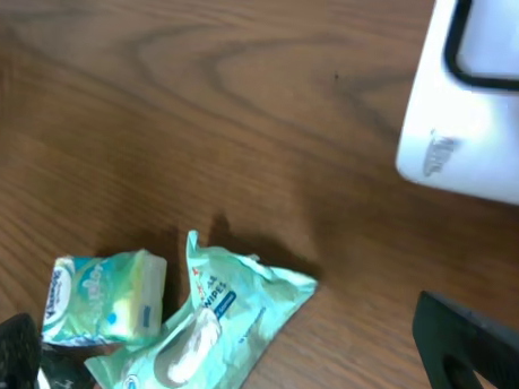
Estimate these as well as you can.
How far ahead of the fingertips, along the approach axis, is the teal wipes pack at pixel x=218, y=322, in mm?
68 millimetres in the pointing direction.
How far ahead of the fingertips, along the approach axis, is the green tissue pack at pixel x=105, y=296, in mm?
101 millimetres in the pointing direction.
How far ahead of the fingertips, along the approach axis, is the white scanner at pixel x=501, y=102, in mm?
79 millimetres in the pointing direction.
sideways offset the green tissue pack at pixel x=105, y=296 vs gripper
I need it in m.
Something like 0.06 metres left.
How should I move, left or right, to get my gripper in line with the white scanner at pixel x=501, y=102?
Should be right.
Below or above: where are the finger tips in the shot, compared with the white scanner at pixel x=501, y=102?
The finger tips appear below the white scanner at pixel x=501, y=102 in the shot.
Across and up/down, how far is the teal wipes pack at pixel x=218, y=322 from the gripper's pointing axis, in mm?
It's 2 millimetres right and 58 millimetres down in the gripper's frame.
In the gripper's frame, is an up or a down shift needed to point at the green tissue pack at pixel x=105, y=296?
Move the gripper down.
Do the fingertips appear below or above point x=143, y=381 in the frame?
The fingertips appear above point x=143, y=381 in the frame.
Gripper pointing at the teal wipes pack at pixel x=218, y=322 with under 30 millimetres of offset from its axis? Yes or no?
no
